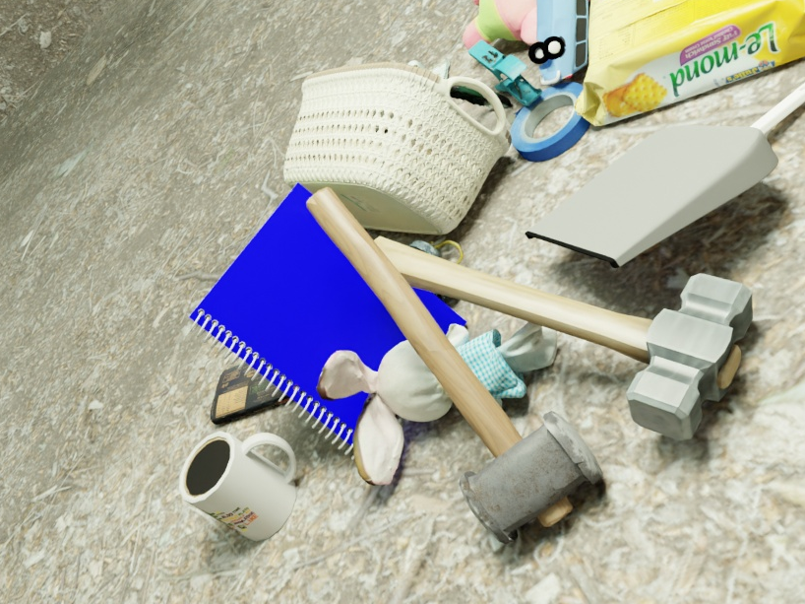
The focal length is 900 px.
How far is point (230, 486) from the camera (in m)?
0.85
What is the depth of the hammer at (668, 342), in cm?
72.8
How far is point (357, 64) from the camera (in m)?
1.15
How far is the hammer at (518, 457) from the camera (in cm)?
72.3
